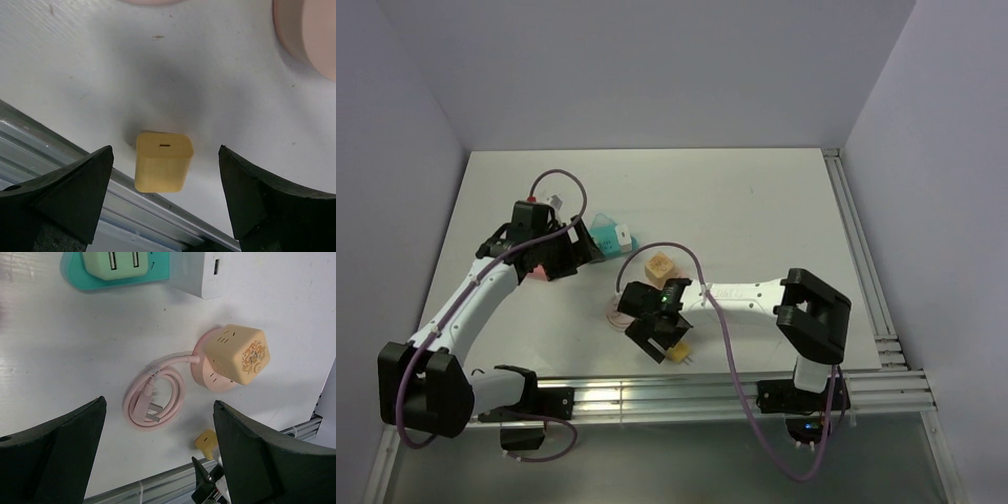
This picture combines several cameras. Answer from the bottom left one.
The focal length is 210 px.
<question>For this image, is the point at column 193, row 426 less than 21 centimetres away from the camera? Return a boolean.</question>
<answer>false</answer>
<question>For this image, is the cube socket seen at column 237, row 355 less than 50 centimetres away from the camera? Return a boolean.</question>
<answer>true</answer>
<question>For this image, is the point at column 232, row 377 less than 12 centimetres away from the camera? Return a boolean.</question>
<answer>false</answer>
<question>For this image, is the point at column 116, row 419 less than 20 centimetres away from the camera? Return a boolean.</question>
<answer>false</answer>
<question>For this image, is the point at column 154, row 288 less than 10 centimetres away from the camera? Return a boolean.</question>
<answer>false</answer>
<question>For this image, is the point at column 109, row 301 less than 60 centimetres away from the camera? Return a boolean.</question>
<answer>true</answer>
